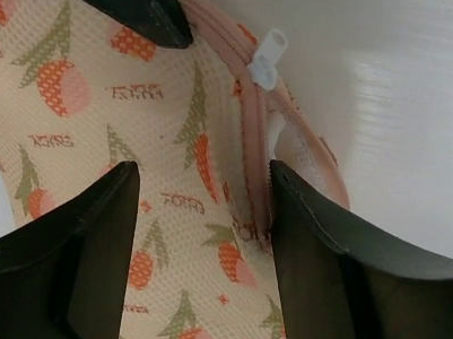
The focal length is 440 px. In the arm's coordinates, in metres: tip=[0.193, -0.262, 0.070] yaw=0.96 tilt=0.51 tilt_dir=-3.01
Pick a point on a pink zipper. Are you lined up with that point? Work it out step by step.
Pink zipper: pixel (246, 124)
Spot straight below the gripper: (209, 157)
Offset right in the picture: about 0.013 m
Offset up in the picture: about 0.018 m
Picture right, in the arm's axes = (cos(yaw), sin(yaw)) = (cos(0.96), sin(0.96)) = (0.574, 0.819)
Picture up, in the arm's axes = (-sin(yaw), cos(yaw)) = (-0.819, 0.574)
Move = offset right * picture right + offset up * picture up = 0.013 * (0.574, 0.819) + 0.018 * (-0.819, 0.574) = (-0.007, 0.021) m
Target = tip + move = (0.193, -0.262) + (-0.007, 0.021) = (0.186, -0.241) m
Length of the move = sqrt((-0.007)^2 + 0.021^2) = 0.022 m
Lined up (within 0.02 m)? 0.022 >= 0.02, so no
